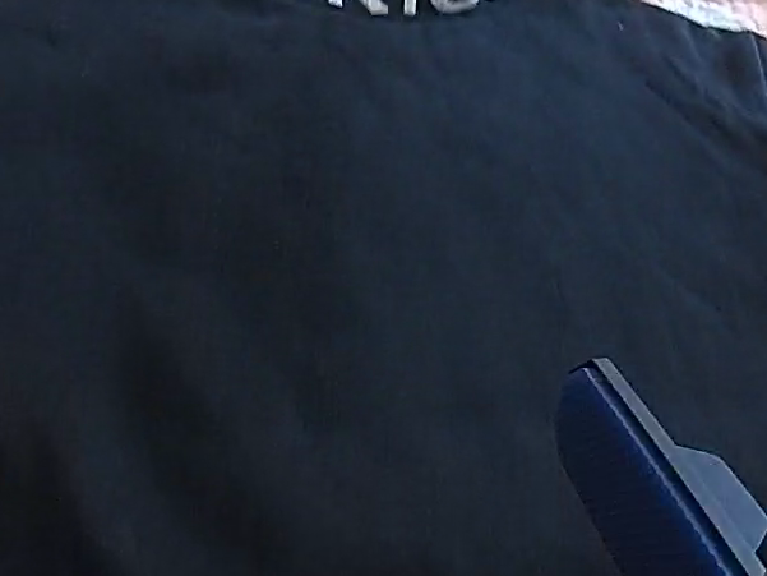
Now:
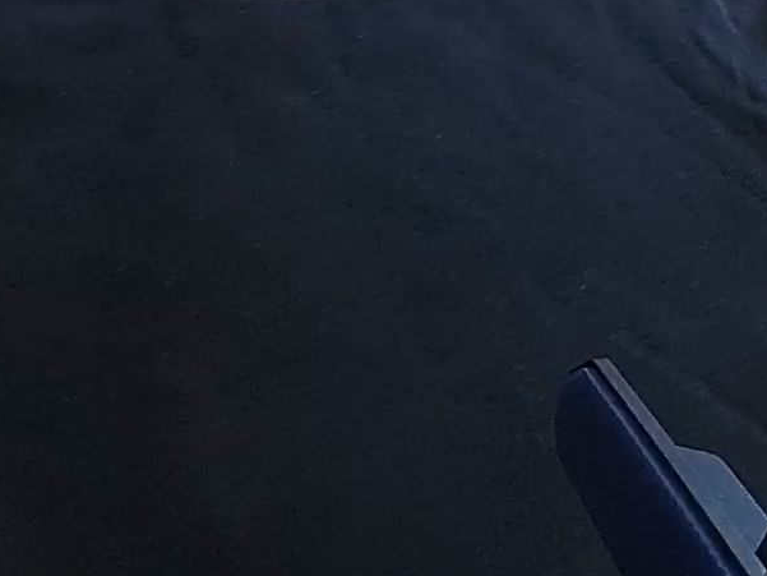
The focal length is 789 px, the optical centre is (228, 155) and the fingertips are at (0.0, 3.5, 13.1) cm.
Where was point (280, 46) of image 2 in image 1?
[394, 53]
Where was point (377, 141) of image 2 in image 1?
[458, 112]
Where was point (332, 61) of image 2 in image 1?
[427, 63]
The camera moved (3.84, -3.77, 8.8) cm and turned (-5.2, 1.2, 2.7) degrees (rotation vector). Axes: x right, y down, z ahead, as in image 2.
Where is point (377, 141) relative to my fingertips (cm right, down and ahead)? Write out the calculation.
Match in image 1: (458, 112)
Lens distortion: small
With the camera's turn undone = (458, 112) rotated by (5.2, -1.2, -2.7) degrees = (438, 30)
Disparity in y = 30 − 141 = -111 px
Pixels from centre = 30 − 155 = -125 px
Depth = (focal length × move down − pixels from centre × move ahead) / disparity = (789 × (-3.77) − (-125) × 8.8) / (-111) = (-2974.53 − (-1100)) / (-111) = -1874.53 / (-111) = 16.9 cm
Right of the camera = (x − centre x) × depth / focal length = (377 − 228) × 16.9 / 789 = 3.2 cm
Down from the camera = (y − centre y) × depth / focal length = (141 − 155) × 16.9 / 789 = -0.3 cm
From the fingertips = (right, down, depth) − fingertips = (3.2, -0.3, 16.9) − (0.0, 3.5, 13.1) = (3.2, -3.8, 3.8) cm
Between the fingers? no
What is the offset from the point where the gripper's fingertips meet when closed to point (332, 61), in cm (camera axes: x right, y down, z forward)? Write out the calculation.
Match in image 1: (427, 63)
Lens distortion: small
With the camera's turn undone = (427, 63) rotated by (5.2, -1.2, -2.7) degrees = (406, -19)
Disparity in y = -19 − 61 = -80 px
Pixels from centre = -19 − 155 = -174 px
Depth = (focal length × move down − pixels from centre × move ahead) / disparity = (789 × (-3.77) − (-174) × 8.8) / (-80) = (-2974.53 − (-1531.2)) / (-80) = -1443.33 / (-80) = 18.0 cm
Right of the camera = (x − centre x) × depth / focal length = (332 − 228) × 18.0 / 789 = 2.4 cm
Down from the camera = (y − centre y) × depth / focal length = (61 − 155) × 18.0 / 789 = -2.1 cm
From the fingertips = (right, down, depth) − fingertips = (2.4, -2.1, 18.0) − (0.0, 3.5, 13.1) = (2.4, -5.6, 4.9) cm
Between the fingers? no
